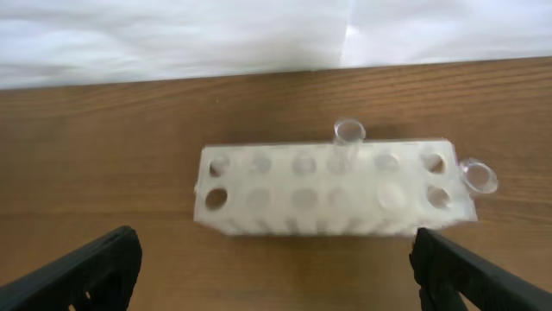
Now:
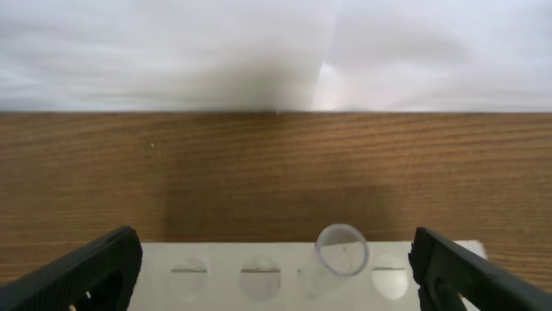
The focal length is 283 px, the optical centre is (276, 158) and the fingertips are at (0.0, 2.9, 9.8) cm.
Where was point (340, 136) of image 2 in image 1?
[365, 86]
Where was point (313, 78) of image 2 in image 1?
[340, 40]
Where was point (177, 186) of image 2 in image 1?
[238, 129]
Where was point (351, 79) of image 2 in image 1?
[372, 39]
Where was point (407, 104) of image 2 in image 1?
[422, 56]
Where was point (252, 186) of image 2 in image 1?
[295, 127]
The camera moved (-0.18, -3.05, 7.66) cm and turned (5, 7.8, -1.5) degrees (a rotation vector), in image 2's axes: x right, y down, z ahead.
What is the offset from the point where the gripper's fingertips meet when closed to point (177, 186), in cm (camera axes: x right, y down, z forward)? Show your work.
In image 1: (238, 129)
Lens distortion: small
Corrected for the turn = (238, 129) rotated by (-5, -7.8, 1.5) degrees = (199, 152)
Disparity in y = 152 - 186 = -34 px
Pixels from centre = 152 - 158 = -6 px
Depth = (focal length * move down - pixels from centre * move ahead) / disparity = (283 * (-3.05) - (-6) * 7.66) / (-34) = (-863.15 - (-45.96)) / (-34) = -817.19 / (-34) = 24.0 cm
Right of the camera = (x - centre x) * depth / focal length = (177 - 276) * 24.0 / 283 = -8.4 cm
Down from the camera = (y - centre y) * depth / focal length = (186 - 158) * 24.0 / 283 = 2.4 cm
Offset = (right, down, depth) - fingertips = (-8.4, 2.4, 24.0) - (0.0, 2.9, 9.8) = (-8.4, -0.5, 14.2) cm
Would the fingertips close on that exact spot? no
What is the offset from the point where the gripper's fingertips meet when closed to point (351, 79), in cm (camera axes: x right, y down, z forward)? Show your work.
In image 1: (372, 39)
Lens distortion: small
Corrected for the turn = (372, 39) rotated by (-5, -7.8, 1.5) degrees = (331, 73)
Disparity in x = 331 - 351 = -20 px
Pixels from centre = 331 - 276 = 55 px
Depth = (focal length * move right - pixels from centre * move ahead) / disparity = (283 * (-0.18) - 55 * 7.66) / (-20) = (-50.94 - 421.3) / (-20) = -472.24 / (-20) = 23.6 cm
Right of the camera = (x - centre x) * depth / focal length = (351 - 276) * 23.6 / 283 = 6.3 cm
Down from the camera = (y - centre y) * depth / focal length = (79 - 158) * 23.6 / 283 = -6.6 cm
Offset = (right, down, depth) - fingertips = (6.3, -6.6, 23.6) - (0.0, 2.9, 9.8) = (6.3, -9.5, 13.8) cm
Would the fingertips close on that exact spot? no
